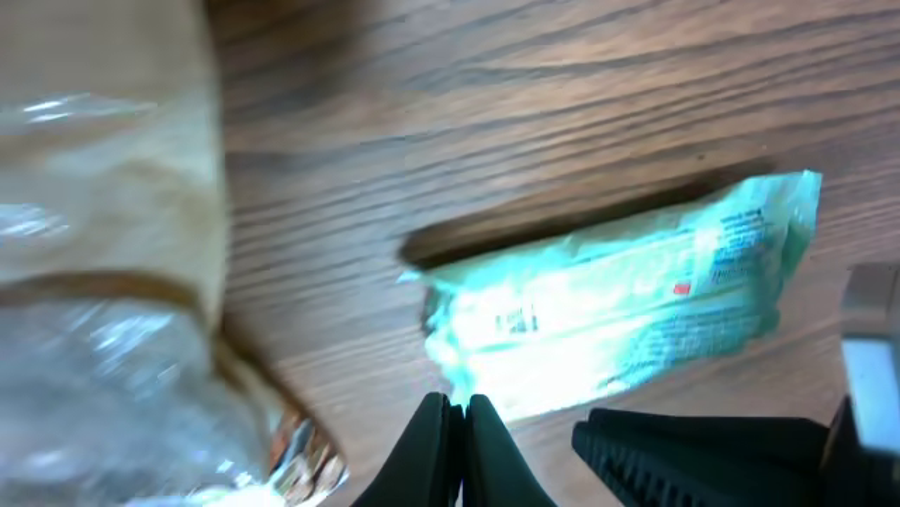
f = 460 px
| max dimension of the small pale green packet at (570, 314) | 5.1 inches |
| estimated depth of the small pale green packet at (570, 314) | 5.8 inches |
